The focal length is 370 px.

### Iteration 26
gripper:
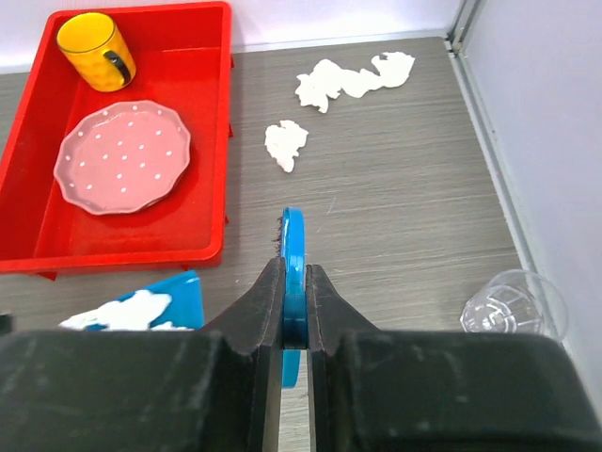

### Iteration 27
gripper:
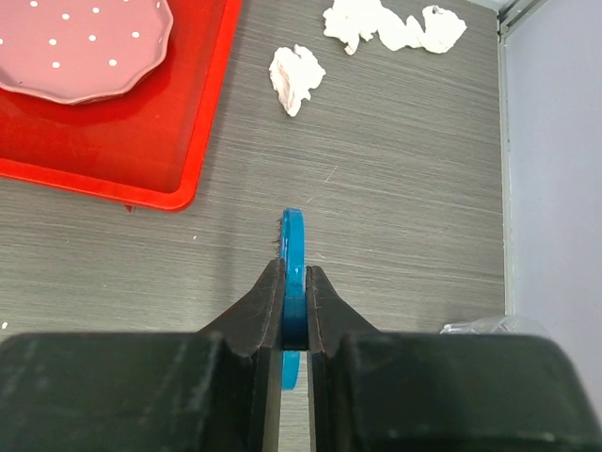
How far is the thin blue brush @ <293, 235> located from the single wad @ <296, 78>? about 33.4 centimetres
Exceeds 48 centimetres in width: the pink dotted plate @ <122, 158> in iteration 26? no
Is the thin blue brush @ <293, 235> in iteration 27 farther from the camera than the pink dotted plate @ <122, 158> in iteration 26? no
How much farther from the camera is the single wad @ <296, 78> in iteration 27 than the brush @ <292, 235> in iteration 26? 28.7 centimetres
